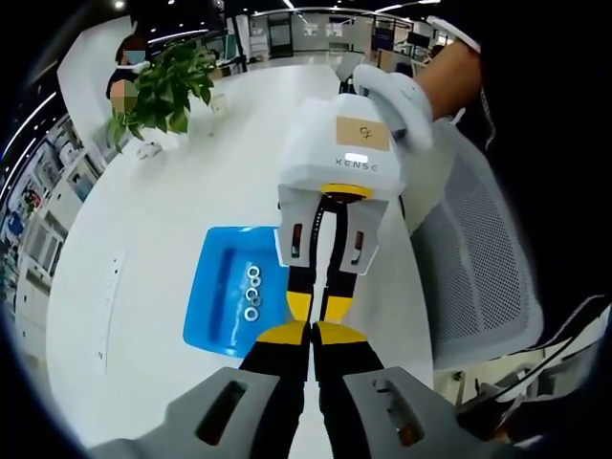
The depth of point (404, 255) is 0.290 m.
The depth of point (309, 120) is 0.087 m.
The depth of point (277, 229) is 0.156 m.
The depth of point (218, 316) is 0.246 m.
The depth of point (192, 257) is 0.302 m.
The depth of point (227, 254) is 0.299 m.
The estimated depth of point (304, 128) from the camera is 0.087 m.
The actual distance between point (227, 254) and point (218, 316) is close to 0.098 m.
